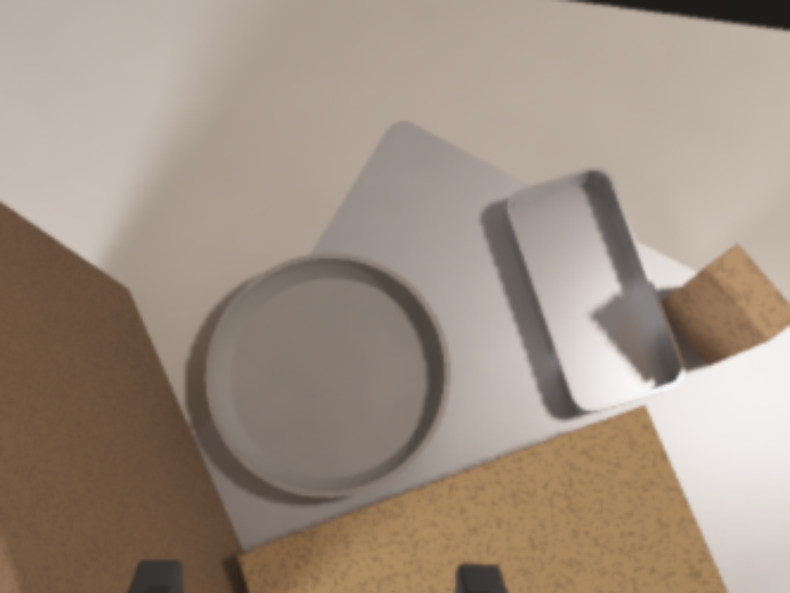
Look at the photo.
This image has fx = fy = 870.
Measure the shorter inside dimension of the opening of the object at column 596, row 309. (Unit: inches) roughly 2.1 inches
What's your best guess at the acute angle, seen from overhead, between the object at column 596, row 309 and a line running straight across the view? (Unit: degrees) roughly 73°
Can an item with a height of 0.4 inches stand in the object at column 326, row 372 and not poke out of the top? yes
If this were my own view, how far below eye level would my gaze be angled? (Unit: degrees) roughly 77°
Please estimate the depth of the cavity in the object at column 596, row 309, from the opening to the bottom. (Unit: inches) roughly 0.8 inches
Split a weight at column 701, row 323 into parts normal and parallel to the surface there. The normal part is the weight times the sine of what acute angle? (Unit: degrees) roughly 0°
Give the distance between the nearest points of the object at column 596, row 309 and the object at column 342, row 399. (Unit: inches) roughly 2.0 inches
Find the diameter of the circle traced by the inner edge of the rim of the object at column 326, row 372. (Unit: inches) roughly 4.7 inches
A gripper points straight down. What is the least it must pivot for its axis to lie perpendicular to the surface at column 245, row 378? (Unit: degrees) roughly 0°
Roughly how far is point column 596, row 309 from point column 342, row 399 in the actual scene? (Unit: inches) roughly 5.5 inches
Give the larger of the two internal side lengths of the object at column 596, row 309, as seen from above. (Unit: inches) roughly 4.5 inches
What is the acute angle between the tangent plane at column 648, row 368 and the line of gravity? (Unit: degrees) roughly 90°
